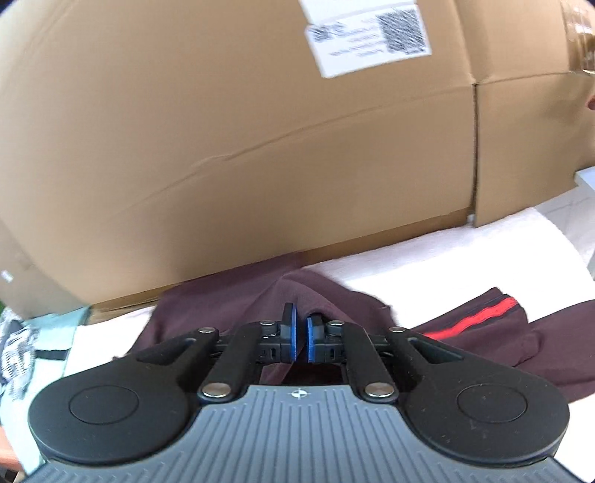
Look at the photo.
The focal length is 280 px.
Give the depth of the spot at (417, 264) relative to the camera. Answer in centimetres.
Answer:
27.4 cm.
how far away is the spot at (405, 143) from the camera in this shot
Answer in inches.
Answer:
8.0 in.
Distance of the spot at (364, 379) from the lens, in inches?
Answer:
2.5 in.
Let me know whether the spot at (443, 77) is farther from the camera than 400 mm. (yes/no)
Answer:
No.
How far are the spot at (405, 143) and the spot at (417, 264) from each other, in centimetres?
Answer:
12.9 cm.
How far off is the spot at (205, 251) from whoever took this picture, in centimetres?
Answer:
29.6 cm.
